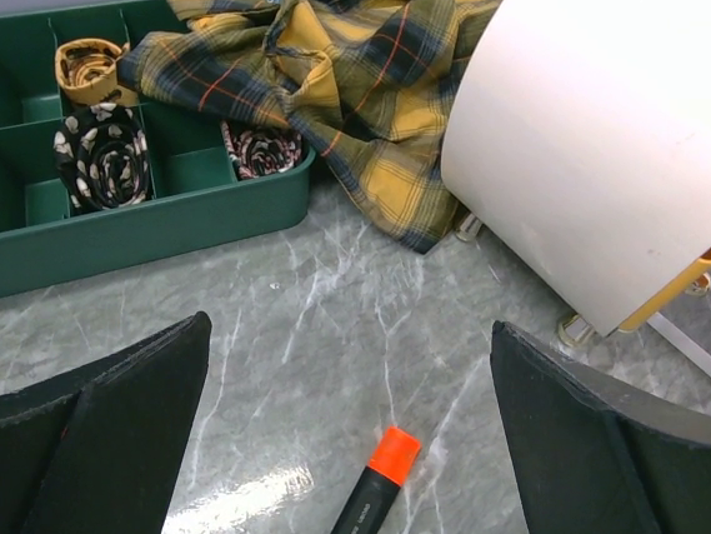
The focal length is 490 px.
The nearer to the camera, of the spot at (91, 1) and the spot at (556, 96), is the spot at (556, 96).
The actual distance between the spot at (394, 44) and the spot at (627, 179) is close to 8.9 inches.
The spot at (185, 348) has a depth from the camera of 5.2 inches.
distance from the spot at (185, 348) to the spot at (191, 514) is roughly 9.7 inches
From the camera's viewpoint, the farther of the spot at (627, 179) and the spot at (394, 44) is the spot at (394, 44).
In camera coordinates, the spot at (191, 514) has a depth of 12.6 inches.
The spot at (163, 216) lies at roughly 13.9 inches from the camera.
